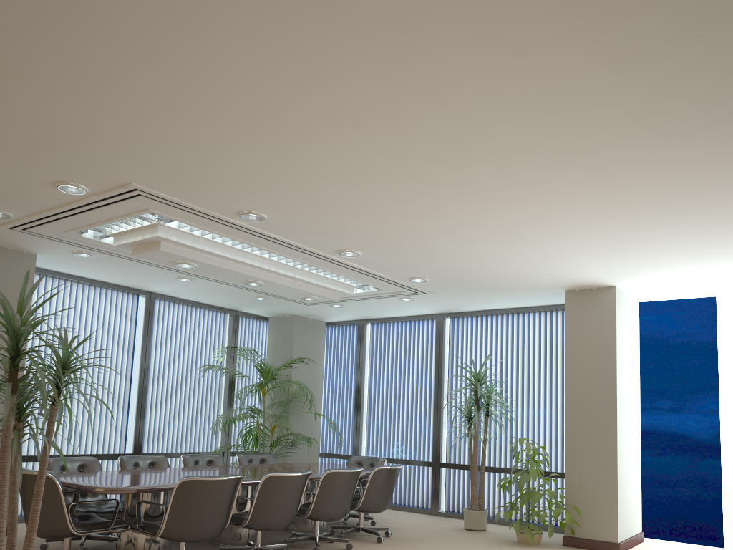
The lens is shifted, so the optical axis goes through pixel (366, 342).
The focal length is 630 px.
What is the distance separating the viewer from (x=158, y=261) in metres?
6.35

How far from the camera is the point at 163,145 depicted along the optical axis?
4026mm

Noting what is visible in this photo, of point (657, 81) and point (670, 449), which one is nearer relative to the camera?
point (657, 81)

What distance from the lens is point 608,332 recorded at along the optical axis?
7.38m

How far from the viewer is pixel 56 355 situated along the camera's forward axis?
3.27m

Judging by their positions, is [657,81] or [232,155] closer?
[657,81]

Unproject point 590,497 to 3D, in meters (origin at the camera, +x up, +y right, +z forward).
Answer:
(-1.79, 2.58, 7.27)

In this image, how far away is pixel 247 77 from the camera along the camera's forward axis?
3173mm

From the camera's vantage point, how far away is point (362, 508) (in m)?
7.10

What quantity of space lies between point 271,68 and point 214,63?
28 centimetres

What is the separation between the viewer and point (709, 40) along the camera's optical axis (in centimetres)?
272

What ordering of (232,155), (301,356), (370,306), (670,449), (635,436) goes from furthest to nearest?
(670,449) → (301,356) → (370,306) → (635,436) → (232,155)

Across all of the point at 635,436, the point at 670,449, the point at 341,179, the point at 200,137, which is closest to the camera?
the point at 200,137

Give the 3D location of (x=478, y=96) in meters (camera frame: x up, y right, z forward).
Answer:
(1.27, 0.58, 3.26)

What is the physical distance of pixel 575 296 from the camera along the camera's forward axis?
7.66 metres

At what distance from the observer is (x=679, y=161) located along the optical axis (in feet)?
12.9

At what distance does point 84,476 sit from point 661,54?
5437 mm

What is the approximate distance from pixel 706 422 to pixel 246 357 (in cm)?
2783

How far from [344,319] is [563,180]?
21.6 feet

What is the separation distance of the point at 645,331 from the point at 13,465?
32961 millimetres

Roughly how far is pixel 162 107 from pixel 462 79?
1.66 meters

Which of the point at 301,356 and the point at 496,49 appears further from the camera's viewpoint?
the point at 301,356

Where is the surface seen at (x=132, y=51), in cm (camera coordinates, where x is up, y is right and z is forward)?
(137, -111, 298)
